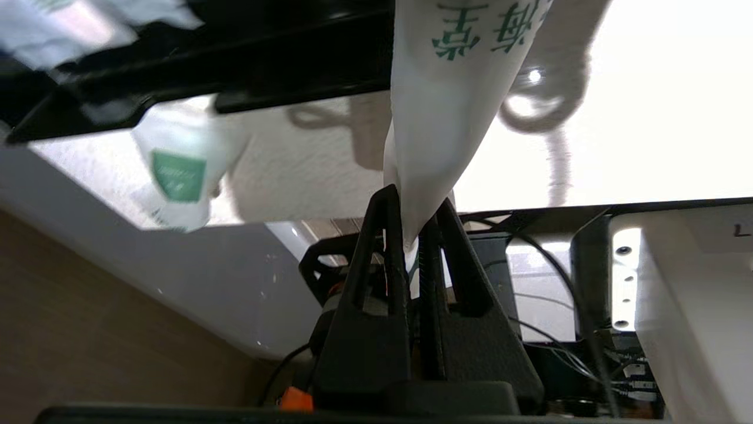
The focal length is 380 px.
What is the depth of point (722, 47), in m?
0.144
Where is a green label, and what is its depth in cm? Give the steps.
Pixel: (179, 169)
Edge pixels: (171, 200), (179, 155)
Apparent size = √((179 − 171)² + (200 − 155)²) = 46 px
Physical size ≈ 2.8 cm
Depth = focal length × physical size / apparent size = 380 × 2.8 / 46 = 23.1 cm
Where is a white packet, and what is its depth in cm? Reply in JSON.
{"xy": [192, 140], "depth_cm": 21.4}
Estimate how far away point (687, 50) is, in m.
0.147
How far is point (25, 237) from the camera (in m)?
1.035
